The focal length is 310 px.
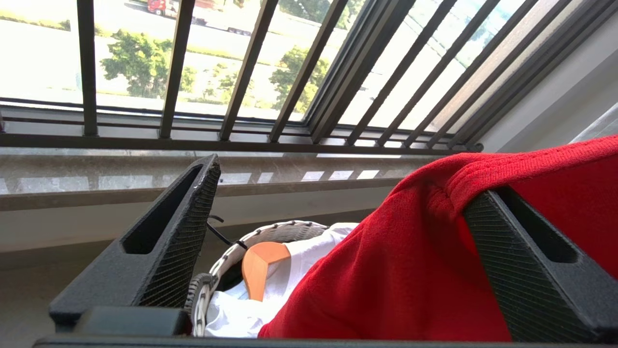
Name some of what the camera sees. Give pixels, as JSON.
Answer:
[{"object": "laundry basket", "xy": [270, 234]}, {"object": "black barred window railing", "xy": [241, 72]}, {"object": "pale stone window sill", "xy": [121, 179]}, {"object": "red garment", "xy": [386, 270]}, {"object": "light-wood hanger", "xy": [258, 266]}]

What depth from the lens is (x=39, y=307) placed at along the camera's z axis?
65.4cm
